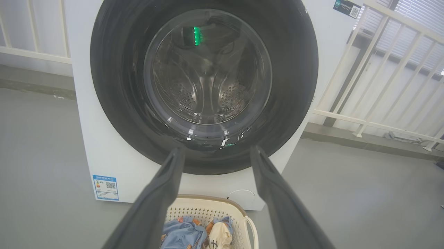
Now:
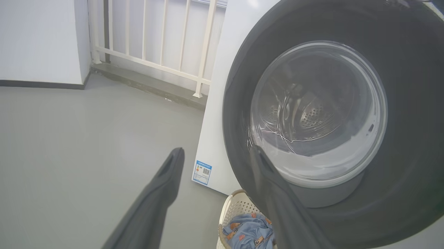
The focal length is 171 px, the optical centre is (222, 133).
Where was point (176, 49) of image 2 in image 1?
[55, 29]
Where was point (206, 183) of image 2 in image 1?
[116, 198]
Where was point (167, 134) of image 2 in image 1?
[58, 145]
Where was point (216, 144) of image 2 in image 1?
[112, 149]
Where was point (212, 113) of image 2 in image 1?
[90, 109]
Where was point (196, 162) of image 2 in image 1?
[93, 177]
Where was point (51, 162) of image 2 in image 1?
out of view
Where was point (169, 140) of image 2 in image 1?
[61, 152]
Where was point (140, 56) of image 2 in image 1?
[3, 44]
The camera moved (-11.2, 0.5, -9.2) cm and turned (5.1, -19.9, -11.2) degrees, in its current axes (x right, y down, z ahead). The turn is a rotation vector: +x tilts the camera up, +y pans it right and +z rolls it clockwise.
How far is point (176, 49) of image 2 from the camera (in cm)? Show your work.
Match in image 1: (55, 29)
Lens distortion: too large to triangulate
Estimated depth ≈ 146.3 cm
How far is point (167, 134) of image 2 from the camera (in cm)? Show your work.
Match in image 1: (58, 145)
Lens distortion: too large to triangulate
Estimated depth ≈ 105.2 cm
